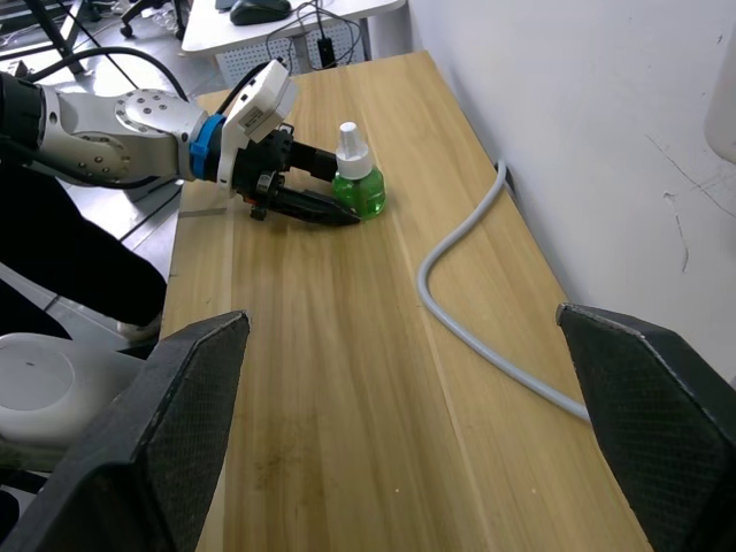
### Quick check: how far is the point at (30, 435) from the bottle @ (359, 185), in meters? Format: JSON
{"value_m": 0.30}

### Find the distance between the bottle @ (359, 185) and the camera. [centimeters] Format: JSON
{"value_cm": 36}

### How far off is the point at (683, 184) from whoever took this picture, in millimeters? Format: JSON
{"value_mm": 195}

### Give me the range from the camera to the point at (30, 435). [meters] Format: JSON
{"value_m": 0.31}

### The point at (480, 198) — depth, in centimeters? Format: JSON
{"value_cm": 38}

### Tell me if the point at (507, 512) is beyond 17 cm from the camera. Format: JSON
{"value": true}

